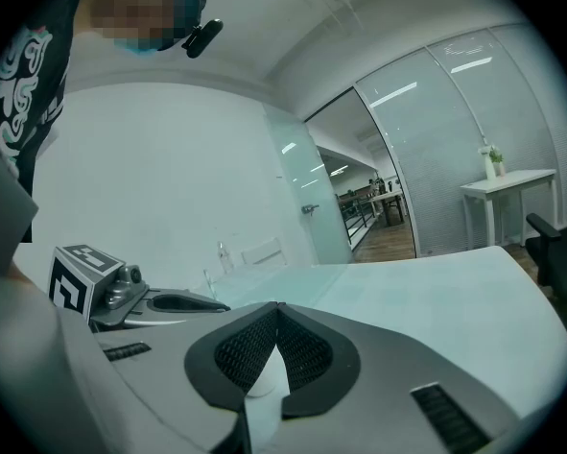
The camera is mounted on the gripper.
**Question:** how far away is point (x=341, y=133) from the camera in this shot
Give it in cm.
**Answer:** 229.5 centimeters

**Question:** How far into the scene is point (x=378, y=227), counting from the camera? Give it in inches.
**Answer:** 128.3 inches

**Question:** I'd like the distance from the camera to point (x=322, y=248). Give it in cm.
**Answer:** 145.7 centimeters

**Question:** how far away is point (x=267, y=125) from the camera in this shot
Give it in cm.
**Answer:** 141.4 centimeters

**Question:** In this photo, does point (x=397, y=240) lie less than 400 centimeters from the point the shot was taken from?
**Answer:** yes

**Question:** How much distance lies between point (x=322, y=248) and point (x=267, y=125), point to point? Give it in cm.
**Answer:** 146.6 centimeters

